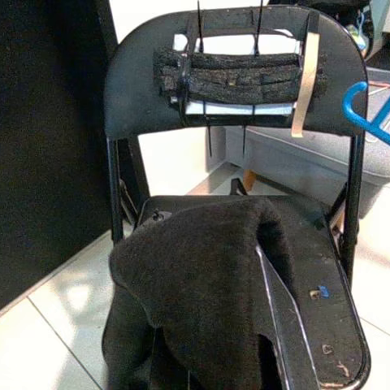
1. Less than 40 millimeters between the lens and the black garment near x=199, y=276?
No.
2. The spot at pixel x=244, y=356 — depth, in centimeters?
6.4 centimeters.
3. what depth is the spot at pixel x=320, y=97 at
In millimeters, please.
523 millimeters.
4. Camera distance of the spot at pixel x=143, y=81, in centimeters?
About 55.1 centimeters.
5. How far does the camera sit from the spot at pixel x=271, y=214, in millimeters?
It's 95 millimeters away.
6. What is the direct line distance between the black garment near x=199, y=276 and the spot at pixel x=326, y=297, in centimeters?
Looks like 53.6 centimeters.
